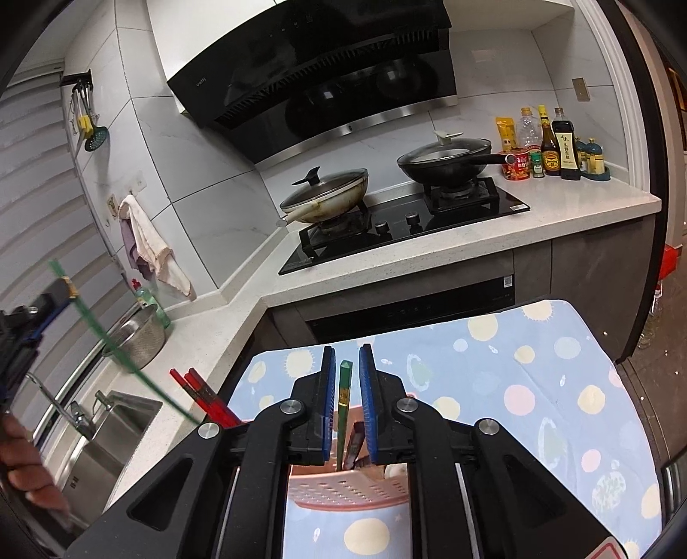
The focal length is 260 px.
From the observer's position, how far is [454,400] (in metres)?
0.324

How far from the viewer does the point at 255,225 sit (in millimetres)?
1018

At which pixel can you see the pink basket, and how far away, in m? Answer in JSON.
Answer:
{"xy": [344, 490], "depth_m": 0.196}

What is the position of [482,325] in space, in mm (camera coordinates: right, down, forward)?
(229, 61, 400)

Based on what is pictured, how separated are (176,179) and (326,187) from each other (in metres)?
0.476

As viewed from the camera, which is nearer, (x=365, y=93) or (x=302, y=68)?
(x=302, y=68)

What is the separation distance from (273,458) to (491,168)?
1205 millimetres

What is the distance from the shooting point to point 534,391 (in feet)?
0.895

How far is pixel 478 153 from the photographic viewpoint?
603 millimetres

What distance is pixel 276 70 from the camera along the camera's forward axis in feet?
1.926

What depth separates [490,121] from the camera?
823 mm

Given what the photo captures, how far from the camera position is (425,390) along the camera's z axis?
0.361 metres

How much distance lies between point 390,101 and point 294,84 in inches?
13.86

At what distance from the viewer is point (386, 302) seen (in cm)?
68.0

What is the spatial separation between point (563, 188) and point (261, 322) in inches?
40.80

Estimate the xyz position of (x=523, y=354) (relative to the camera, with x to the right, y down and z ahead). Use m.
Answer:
(0.267, 0.098, 0.325)

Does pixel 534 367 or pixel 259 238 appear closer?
pixel 534 367

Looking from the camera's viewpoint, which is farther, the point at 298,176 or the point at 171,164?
the point at 298,176
